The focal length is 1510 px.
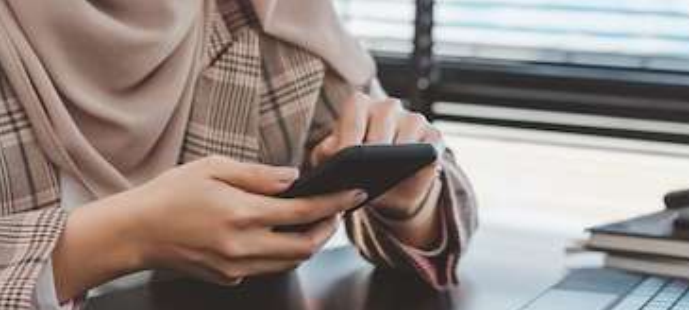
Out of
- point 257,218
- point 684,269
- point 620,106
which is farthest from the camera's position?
point 620,106

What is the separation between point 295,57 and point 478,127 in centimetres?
80

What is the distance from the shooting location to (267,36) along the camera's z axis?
1780 millimetres

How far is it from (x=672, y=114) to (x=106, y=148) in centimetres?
102

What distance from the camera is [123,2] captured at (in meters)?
1.61

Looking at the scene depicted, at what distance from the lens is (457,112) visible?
250 cm

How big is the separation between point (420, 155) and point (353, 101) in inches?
11.2

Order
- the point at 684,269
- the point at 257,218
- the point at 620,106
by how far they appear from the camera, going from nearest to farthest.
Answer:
the point at 257,218, the point at 684,269, the point at 620,106

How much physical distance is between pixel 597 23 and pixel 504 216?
0.41 m

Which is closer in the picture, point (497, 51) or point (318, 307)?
point (318, 307)

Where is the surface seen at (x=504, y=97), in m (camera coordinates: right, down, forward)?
(0.26, -0.09, 2.44)

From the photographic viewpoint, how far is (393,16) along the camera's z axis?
8.42 feet

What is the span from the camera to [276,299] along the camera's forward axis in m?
1.49

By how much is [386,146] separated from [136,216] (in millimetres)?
216

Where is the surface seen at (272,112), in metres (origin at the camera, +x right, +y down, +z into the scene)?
(-0.08, -0.05, 1.74)

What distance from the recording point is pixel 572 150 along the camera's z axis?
2.44 metres

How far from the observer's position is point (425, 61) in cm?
250

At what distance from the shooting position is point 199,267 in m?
1.29

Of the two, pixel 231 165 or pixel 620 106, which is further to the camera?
pixel 620 106

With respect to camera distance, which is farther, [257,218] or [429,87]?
[429,87]

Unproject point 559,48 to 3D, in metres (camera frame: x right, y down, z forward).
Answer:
(0.34, -0.17, 2.42)

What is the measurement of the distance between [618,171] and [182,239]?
130 centimetres

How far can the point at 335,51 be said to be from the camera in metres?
1.81
